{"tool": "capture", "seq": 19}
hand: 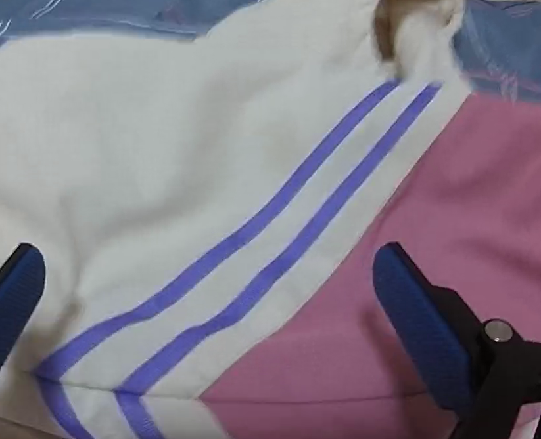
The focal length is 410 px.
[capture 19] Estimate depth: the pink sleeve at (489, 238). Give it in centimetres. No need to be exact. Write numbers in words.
Eighteen centimetres.
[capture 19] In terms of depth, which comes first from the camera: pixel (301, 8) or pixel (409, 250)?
Pixel (409, 250).
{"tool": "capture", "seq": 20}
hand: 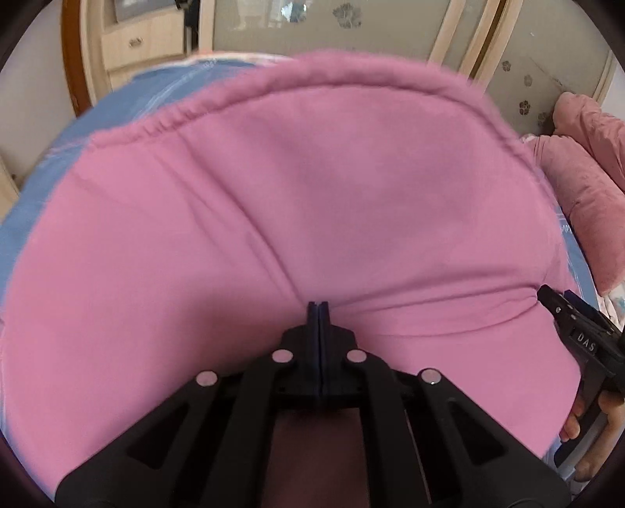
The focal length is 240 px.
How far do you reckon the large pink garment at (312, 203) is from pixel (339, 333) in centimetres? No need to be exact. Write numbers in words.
Six centimetres.
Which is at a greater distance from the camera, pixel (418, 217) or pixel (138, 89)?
Pixel (138, 89).
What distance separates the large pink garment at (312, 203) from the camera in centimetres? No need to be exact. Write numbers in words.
Twelve centimetres.
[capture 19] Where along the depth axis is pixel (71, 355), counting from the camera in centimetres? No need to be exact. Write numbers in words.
Thirteen centimetres.
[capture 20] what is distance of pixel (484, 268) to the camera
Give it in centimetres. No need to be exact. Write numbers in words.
Eleven centimetres.
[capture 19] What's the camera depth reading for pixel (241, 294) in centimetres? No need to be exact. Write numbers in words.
Fifteen centimetres.
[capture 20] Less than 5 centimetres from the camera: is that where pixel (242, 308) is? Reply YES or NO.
NO.
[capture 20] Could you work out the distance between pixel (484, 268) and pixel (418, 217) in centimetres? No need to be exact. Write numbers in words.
Five centimetres.
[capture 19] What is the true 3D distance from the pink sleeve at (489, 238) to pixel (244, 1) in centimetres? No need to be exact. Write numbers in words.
Forty-three centimetres.
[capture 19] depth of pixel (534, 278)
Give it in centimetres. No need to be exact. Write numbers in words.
Seventeen centimetres.
